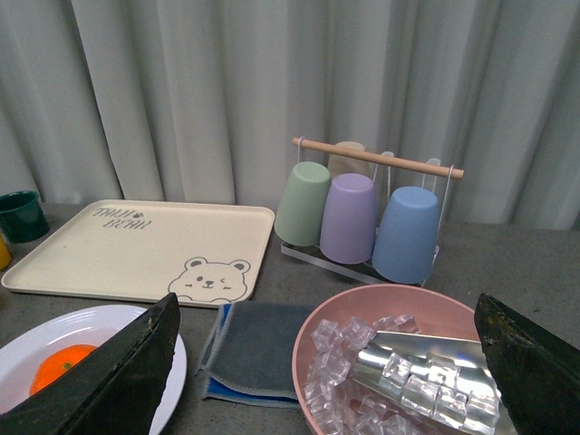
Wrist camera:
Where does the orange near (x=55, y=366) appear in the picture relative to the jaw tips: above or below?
below

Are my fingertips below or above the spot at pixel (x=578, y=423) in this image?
above

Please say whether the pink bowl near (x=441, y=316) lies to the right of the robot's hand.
yes

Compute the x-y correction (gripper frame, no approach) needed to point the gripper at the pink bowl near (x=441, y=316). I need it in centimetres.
right: 14.8 cm, down: 20.1 cm

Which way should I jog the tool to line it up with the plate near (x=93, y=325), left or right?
left

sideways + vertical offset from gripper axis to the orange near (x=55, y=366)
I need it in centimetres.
left: 23.9 cm, down: 22.9 cm

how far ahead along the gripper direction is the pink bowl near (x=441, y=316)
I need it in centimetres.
19.7 cm

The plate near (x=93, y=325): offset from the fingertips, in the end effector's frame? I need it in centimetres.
left: 24.8 cm, down: 25.8 cm, forward: 23.7 cm

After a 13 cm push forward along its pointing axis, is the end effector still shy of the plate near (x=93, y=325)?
yes

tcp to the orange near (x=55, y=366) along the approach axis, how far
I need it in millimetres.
156 mm

